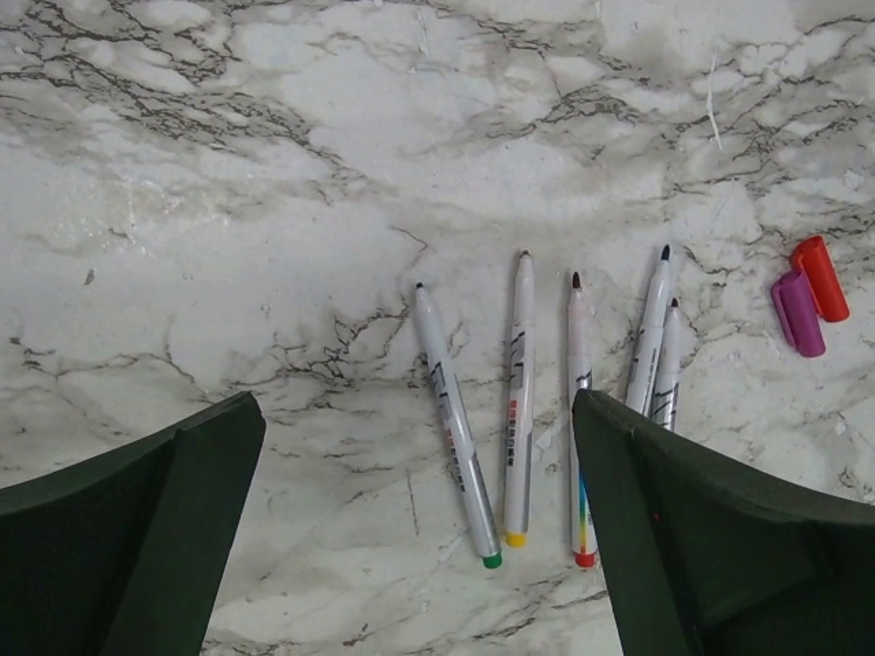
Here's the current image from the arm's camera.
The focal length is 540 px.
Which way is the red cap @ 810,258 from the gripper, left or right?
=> right
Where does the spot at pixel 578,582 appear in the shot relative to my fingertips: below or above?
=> below
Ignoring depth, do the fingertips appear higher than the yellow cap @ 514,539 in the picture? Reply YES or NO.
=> YES
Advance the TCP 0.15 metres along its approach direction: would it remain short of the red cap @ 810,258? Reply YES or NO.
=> NO
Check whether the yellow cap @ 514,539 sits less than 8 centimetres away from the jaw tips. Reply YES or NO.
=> NO
